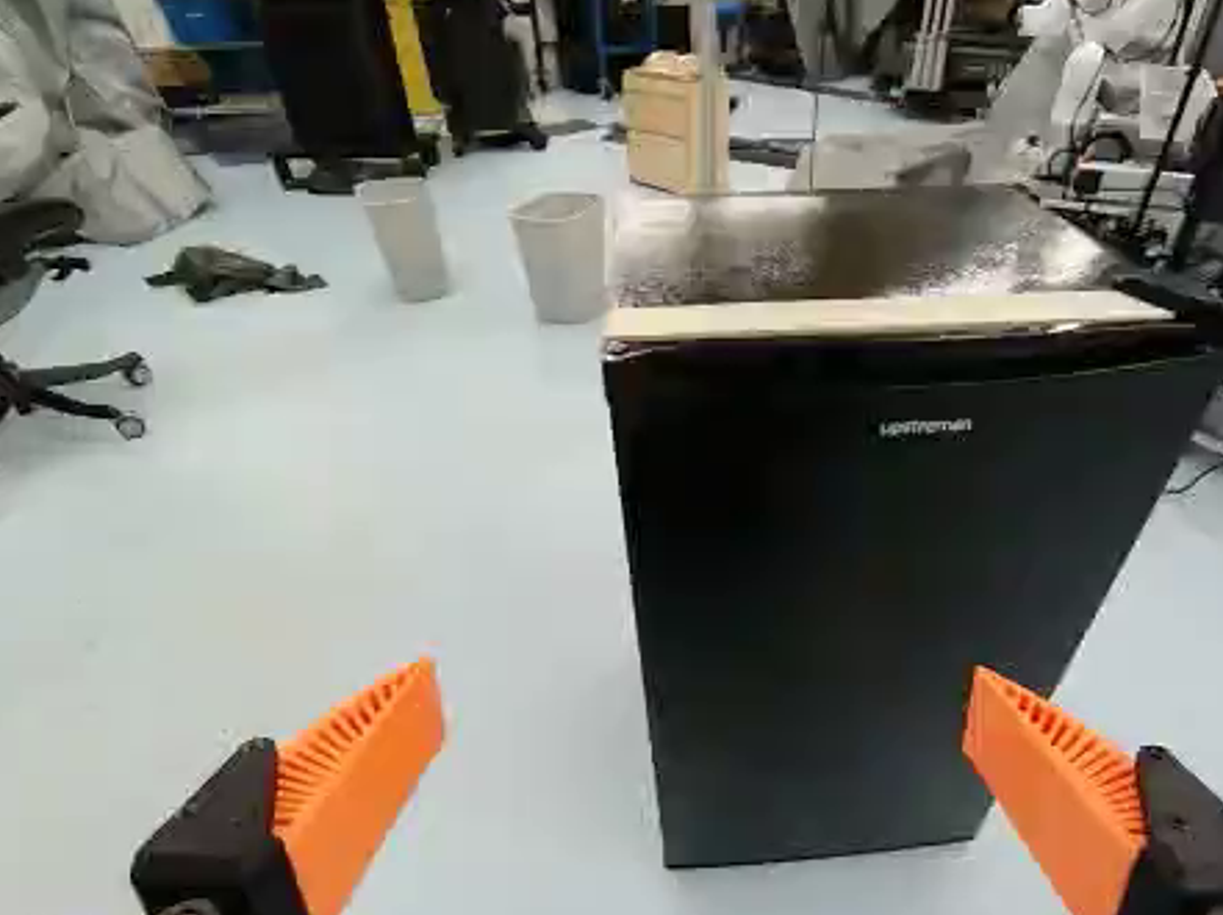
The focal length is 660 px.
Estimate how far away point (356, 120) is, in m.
3.942
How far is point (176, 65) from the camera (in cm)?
499.4
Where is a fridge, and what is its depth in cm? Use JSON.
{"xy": [877, 589], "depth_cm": 61.0}
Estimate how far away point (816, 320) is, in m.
0.493
